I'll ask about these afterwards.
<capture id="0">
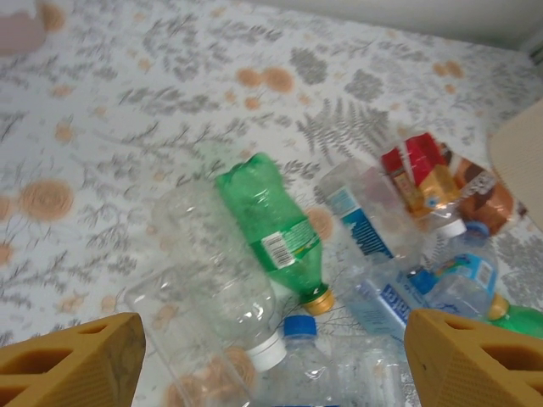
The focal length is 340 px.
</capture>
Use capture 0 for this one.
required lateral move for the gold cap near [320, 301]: right
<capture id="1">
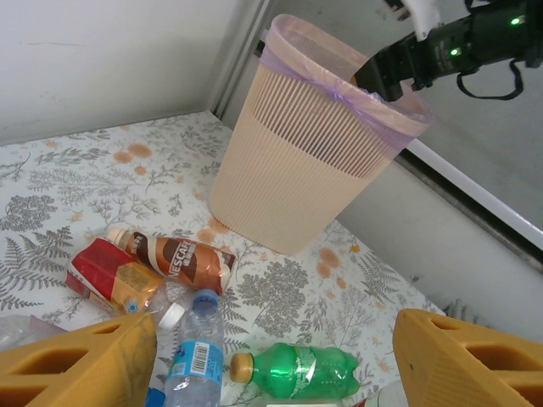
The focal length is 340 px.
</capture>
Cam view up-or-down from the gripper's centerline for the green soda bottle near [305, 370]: down
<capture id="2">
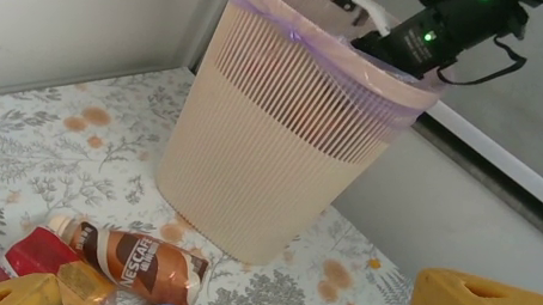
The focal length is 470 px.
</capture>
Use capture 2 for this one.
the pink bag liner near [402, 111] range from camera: 433 millimeters
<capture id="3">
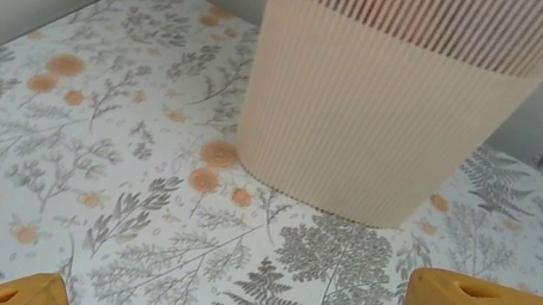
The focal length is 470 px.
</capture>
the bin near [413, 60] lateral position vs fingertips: 124 millimeters right
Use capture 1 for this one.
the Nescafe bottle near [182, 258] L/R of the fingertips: left
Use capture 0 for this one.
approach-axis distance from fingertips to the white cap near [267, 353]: 119 millimeters
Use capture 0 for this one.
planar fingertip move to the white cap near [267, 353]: 3 millimeters left; 150 millimeters down
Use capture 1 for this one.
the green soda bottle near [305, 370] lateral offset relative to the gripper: 39 millimeters right
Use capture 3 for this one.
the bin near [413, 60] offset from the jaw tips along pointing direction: 243 millimeters
